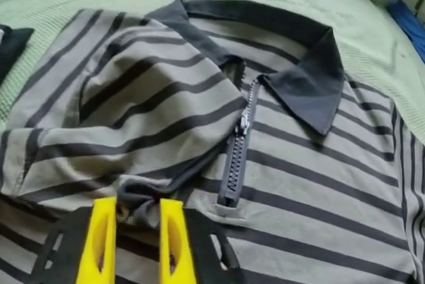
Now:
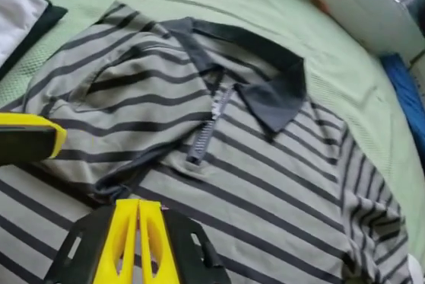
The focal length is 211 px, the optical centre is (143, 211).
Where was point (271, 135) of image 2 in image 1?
[317, 138]
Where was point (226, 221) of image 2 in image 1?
[278, 276]
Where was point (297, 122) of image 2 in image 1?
[343, 112]
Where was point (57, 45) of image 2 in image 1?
[27, 73]
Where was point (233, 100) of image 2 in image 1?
[262, 99]
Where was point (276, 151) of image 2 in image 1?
[327, 161]
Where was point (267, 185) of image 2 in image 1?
[323, 213]
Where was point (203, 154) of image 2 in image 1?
[239, 189]
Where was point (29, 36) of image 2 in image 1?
out of view
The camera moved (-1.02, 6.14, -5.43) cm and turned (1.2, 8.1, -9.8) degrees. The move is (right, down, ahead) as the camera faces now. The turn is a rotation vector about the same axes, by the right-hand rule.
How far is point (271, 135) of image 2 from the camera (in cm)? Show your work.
Same point in image 1: (317, 138)
Lens distortion: too large to triangulate
Depth ≈ 24.3 cm
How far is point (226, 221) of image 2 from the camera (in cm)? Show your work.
Same point in image 1: (278, 276)
Lens distortion: too large to triangulate
Depth ≈ 21.4 cm
